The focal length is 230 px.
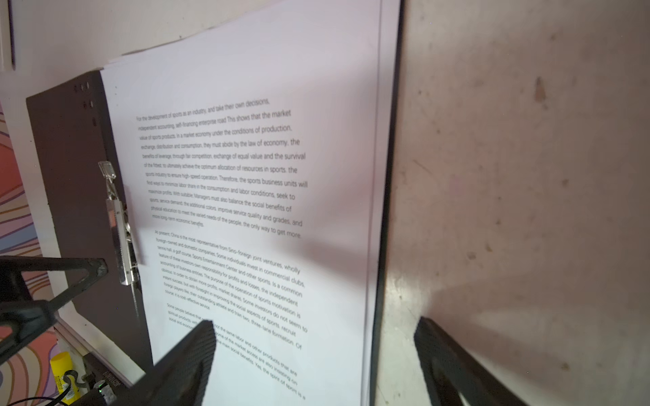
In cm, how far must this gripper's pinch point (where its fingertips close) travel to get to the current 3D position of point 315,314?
3.8

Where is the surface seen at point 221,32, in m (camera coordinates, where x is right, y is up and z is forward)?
(-0.050, 0.089, 0.126)

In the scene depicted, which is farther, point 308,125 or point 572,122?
point 308,125

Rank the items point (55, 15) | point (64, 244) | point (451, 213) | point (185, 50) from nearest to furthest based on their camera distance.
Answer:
1. point (451, 213)
2. point (185, 50)
3. point (55, 15)
4. point (64, 244)

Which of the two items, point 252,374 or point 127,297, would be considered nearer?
point 252,374

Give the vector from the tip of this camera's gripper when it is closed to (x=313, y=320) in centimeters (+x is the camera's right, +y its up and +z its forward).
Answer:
(0.1, -1.4, 3.8)

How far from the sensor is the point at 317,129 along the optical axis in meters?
0.109

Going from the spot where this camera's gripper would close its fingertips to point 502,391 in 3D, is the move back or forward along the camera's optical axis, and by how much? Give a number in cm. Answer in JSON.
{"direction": "back", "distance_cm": 3.6}

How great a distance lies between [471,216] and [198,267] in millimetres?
181

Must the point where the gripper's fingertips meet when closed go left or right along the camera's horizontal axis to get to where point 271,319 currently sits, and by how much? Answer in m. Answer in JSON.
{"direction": "left", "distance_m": 0.026}

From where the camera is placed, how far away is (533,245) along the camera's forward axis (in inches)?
3.09

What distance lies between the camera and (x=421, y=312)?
10.2 cm

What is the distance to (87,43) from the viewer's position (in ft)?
0.665

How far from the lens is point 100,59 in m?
0.196

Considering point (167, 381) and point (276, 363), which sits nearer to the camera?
point (167, 381)

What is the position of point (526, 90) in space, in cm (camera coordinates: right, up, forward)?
(6.8, 3.4, 7.2)

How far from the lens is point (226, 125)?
5.38 inches

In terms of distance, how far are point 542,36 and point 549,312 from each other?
8.5cm

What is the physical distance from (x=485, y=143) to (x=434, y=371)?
79 mm

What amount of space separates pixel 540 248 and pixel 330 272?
0.084 meters

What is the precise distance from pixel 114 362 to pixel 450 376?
1.523 feet

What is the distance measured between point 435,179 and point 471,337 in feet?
0.207

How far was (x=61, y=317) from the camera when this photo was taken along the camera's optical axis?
0.459m

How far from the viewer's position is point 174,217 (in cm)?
18.2

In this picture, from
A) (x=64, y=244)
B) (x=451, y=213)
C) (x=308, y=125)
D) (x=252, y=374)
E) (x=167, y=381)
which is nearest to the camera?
(x=167, y=381)

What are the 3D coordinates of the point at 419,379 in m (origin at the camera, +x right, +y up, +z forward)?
(0.051, -0.078, 0.108)

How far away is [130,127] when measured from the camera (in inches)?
7.42
